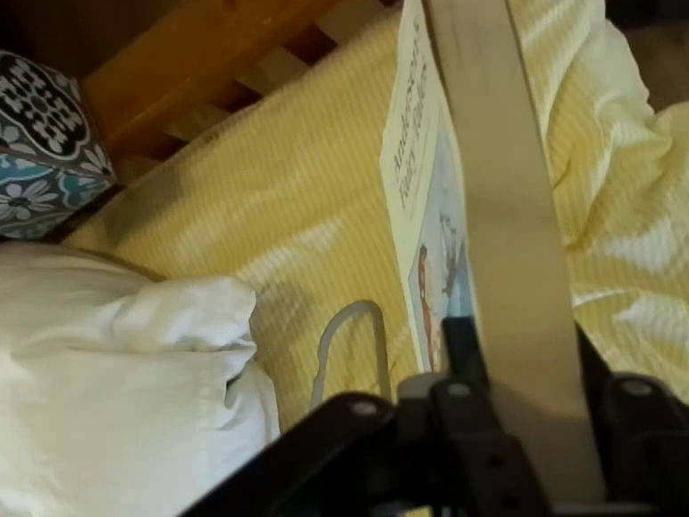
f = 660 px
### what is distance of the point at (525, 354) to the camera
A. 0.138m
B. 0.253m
A

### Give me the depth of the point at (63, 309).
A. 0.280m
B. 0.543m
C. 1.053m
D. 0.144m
B

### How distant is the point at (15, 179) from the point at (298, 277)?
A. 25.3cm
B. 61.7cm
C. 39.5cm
A

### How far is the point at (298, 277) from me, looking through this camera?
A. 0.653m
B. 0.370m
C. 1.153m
A

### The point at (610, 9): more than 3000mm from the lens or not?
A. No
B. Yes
A

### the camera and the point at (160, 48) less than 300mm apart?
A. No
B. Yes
A

